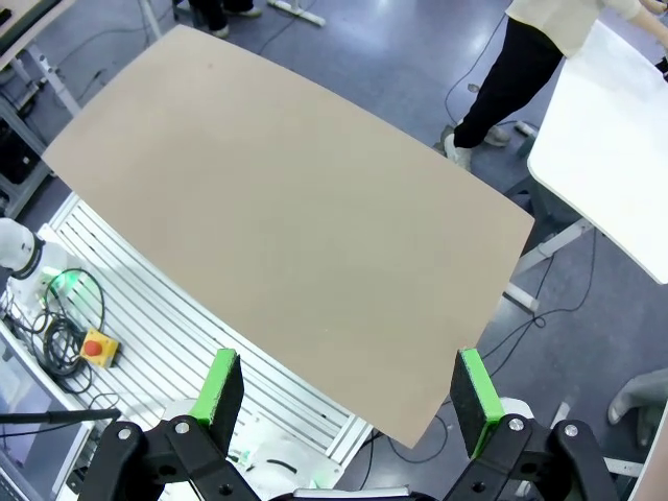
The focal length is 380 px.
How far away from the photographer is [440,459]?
146.3cm

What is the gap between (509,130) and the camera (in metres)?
2.019

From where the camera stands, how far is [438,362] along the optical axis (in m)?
0.717

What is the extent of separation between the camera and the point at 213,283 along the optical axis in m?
0.741

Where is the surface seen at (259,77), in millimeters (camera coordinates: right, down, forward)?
(-201, -480, 910)

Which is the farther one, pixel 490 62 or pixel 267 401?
pixel 490 62

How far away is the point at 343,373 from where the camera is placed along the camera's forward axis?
0.702 meters

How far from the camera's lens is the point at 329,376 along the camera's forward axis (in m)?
0.699

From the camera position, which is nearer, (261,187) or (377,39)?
(261,187)

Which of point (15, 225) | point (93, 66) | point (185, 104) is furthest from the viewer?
point (93, 66)

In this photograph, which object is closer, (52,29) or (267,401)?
(267,401)

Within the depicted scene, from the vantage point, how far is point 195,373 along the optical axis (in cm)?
81.5

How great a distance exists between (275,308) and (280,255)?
0.110 meters

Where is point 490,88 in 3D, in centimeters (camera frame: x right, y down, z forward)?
(64.1, -70.8, 137.0)

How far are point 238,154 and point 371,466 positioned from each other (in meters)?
1.339

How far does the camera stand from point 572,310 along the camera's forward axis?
1.680 meters

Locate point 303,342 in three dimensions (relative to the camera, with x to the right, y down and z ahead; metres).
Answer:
(-0.062, 0.161, 0.716)

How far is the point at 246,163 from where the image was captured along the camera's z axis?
82.7 centimetres

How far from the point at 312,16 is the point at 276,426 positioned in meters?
2.443

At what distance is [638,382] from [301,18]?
2991 millimetres

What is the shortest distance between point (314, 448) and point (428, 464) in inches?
37.24

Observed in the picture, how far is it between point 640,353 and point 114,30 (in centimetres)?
421.5

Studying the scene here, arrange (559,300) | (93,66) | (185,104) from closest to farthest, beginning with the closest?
(185,104), (559,300), (93,66)
